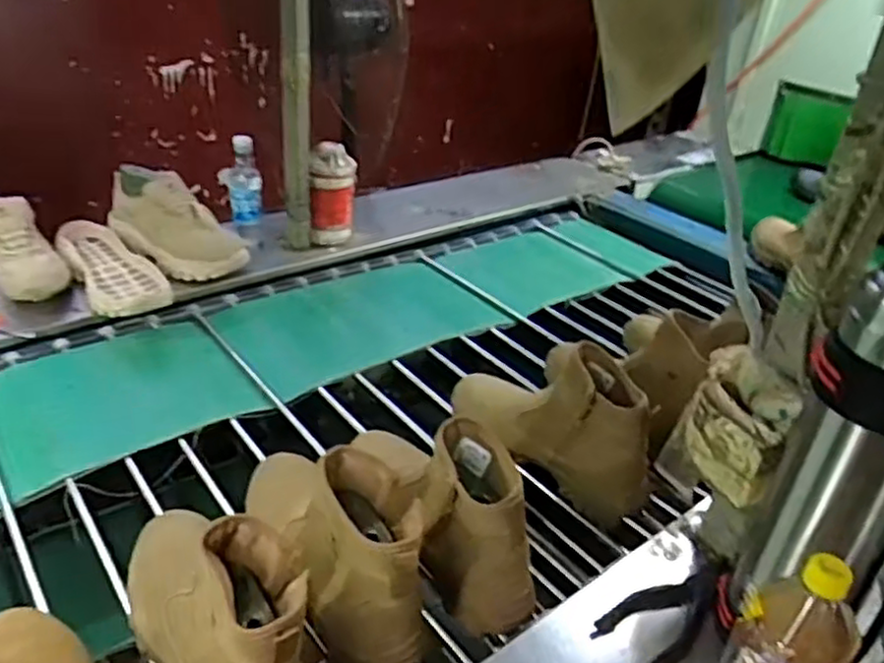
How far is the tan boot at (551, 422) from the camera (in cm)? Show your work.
Endpoints: (469, 374), (640, 507)
Physical size ≈ 28.1 cm
Apparent size = √((640 - 469)² + (507 - 374)²) = 217 px
Focal length ≈ 710 px
Distance = focal length × physical size / apparent size = 710 × 28.1 / 217 = 91.9 cm
